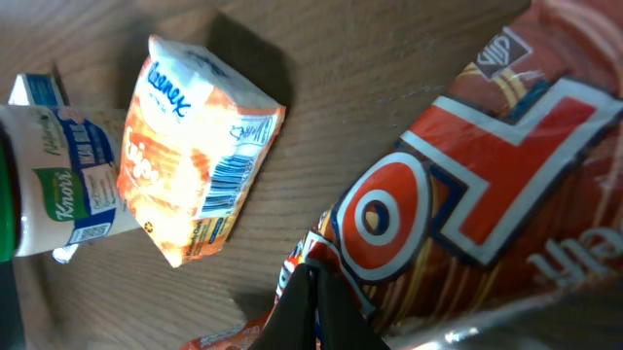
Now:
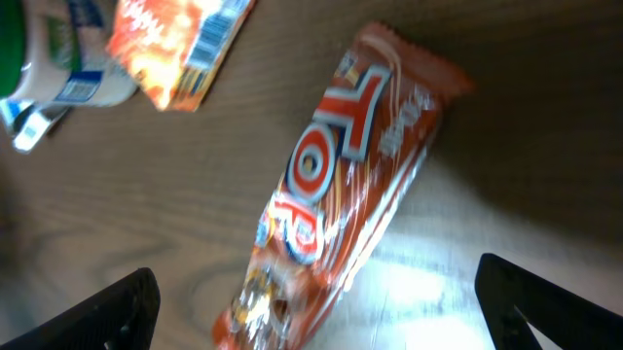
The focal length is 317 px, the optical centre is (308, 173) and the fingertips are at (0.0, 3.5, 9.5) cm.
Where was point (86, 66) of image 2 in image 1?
[93, 210]
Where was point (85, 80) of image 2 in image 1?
[95, 222]
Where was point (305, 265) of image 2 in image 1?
out of view
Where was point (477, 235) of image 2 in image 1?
out of view
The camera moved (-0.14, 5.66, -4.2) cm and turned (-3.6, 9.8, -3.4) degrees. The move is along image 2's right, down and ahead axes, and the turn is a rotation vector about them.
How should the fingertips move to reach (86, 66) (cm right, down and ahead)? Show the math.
Same point in image 1: (93, 210)
Lens distortion: small
Without the rotation = (93, 210) rotated by (3.6, -9.8, 3.4) degrees = (2, 178)
Shift in y = 178 − 66 = 112 px
Pixels from centre = 178 − 173 = 5 px
Depth = (focal length × move down − pixels from centre × move ahead) / shift = (317 × 5.66 − 5 × (-4.2)) / 112 = (1794.22 − (-21)) / 112 = 1815.22 / 112 = 16.2 cm
Right of the camera ≈ -11.5 cm
Down from the camera ≈ -5.6 cm
From the fingertips = (right, down, depth) − fingertips = (-11.5, -5.6, 16.2) − (0.0, 3.5, 9.5) = (-11.5, -9.1, 6.7) cm
Between the fingers? no
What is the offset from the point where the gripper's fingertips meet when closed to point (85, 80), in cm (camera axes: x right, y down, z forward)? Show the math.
Same point in image 1: (95, 222)
Lens distortion: small
Without the rotation = (95, 222) rotated by (3.6, -9.8, 3.4) degrees = (5, 191)
Shift in y = 191 − 80 = 111 px
Pixels from centre = 191 − 173 = 18 px
Depth = (focal length × move down − pixels from centre × move ahead) / shift = (317 × 5.66 − 18 × (-4.2)) / 111 = (1794.22 − (-75.6)) / 111 = 1869.82 / 111 = 16.8 cm
Right of the camera ≈ -12.0 cm
Down from the camera ≈ -5.0 cm
From the fingertips = (right, down, depth) − fingertips = (-12.0, -5.0, 16.8) − (0.0, 3.5, 9.5) = (-12.0, -8.5, 7.3) cm
Between the fingers? no
